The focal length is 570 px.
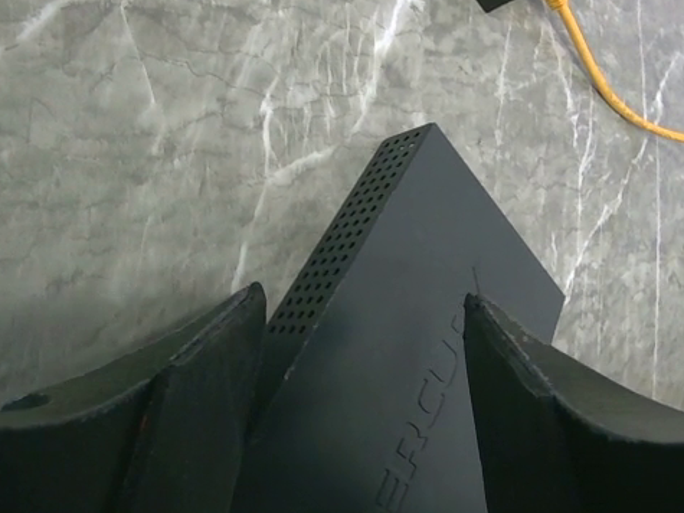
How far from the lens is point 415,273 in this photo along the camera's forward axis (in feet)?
0.581

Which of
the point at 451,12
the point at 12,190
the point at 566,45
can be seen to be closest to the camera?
the point at 12,190

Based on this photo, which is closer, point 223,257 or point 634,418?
point 634,418

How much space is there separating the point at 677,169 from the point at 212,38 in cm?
37.5

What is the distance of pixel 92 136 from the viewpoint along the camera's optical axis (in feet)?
0.472

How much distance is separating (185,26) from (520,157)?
0.168 metres

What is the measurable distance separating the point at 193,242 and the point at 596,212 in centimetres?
24.1

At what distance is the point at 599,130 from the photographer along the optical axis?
324 millimetres

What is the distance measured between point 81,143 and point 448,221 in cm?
11.2

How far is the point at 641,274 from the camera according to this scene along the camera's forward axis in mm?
341

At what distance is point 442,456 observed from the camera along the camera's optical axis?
0.177 meters

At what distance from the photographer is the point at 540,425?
77mm

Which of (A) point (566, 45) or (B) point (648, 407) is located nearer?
(B) point (648, 407)

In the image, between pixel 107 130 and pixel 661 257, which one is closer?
pixel 107 130

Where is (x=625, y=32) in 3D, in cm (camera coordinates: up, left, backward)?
(15.4, -19.5, -36.6)

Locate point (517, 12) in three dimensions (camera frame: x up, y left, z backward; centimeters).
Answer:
(12.6, -9.0, -27.9)

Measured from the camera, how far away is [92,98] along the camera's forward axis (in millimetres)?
145

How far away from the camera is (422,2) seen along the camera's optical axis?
0.757 feet

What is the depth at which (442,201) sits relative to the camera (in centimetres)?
19.0

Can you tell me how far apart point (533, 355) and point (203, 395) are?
60 mm

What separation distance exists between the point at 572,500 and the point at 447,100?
0.643 feet

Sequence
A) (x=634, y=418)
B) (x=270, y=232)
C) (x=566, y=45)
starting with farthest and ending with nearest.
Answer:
(x=566, y=45)
(x=270, y=232)
(x=634, y=418)

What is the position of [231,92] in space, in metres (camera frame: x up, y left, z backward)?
(0.049, 0.033, -0.170)
